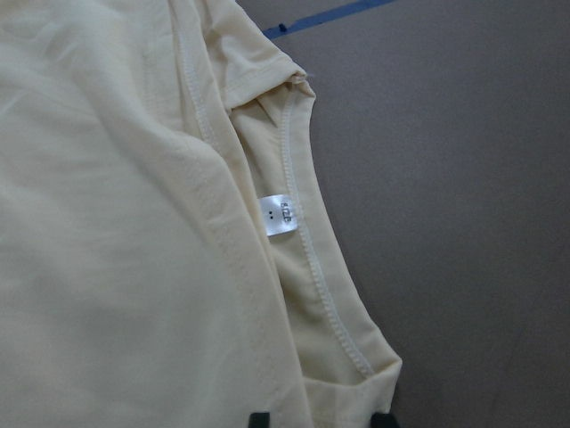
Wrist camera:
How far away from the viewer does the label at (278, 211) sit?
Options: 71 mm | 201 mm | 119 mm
201 mm
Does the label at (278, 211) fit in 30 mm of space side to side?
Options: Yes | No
Yes
